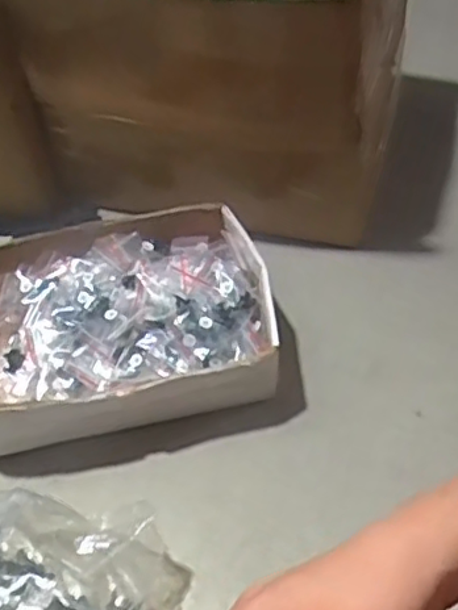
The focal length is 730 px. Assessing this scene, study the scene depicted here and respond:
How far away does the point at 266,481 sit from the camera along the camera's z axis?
0.533 meters

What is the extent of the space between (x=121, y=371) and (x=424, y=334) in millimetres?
251

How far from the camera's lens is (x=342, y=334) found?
0.611m

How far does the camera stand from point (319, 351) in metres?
0.606

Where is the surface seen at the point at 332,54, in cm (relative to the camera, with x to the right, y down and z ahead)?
(7.8, -18.8, 54.3)

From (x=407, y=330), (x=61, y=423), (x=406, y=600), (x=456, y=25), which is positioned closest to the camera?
(x=406, y=600)

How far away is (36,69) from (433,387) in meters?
0.438

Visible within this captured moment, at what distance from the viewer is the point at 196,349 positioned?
568 millimetres

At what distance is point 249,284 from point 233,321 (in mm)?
40

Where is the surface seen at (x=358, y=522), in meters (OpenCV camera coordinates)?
(0.089, 0.149, 0.502)

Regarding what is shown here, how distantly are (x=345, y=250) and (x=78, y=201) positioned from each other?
0.284 m

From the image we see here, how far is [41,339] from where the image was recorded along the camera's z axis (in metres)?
0.601

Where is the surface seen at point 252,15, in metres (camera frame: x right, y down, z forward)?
(0.017, -0.209, 0.522)

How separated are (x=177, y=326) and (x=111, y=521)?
15.5 cm

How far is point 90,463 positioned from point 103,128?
1.060ft

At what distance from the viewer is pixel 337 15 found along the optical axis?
1.710 ft

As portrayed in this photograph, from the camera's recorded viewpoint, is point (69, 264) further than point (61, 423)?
Yes

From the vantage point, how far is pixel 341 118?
1.943 feet

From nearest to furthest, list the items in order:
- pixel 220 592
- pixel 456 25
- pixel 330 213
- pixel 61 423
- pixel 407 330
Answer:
pixel 220 592, pixel 61 423, pixel 407 330, pixel 330 213, pixel 456 25

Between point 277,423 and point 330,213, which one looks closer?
point 277,423

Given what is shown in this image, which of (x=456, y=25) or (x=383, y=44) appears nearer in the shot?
(x=383, y=44)

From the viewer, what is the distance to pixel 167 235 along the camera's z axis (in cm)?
63.8

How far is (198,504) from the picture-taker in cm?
52.4
